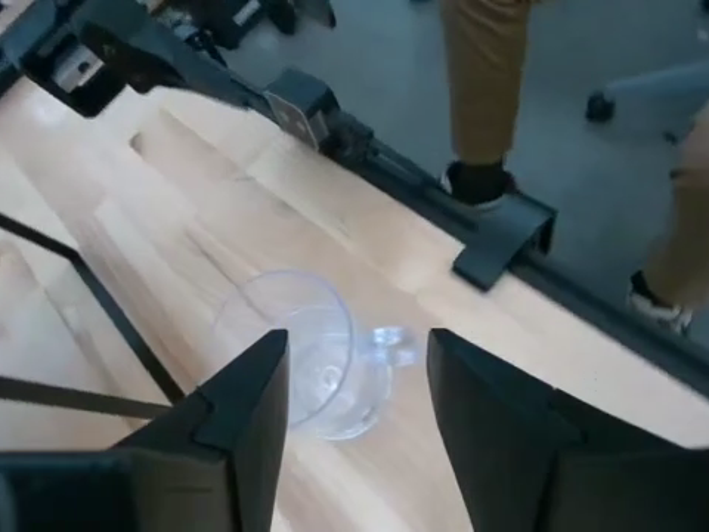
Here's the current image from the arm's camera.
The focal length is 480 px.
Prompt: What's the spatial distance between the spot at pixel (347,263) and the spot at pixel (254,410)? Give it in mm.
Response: About 246mm.

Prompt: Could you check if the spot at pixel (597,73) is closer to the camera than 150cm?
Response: Yes

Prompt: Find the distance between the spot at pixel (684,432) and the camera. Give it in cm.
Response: Depth: 22.5cm.

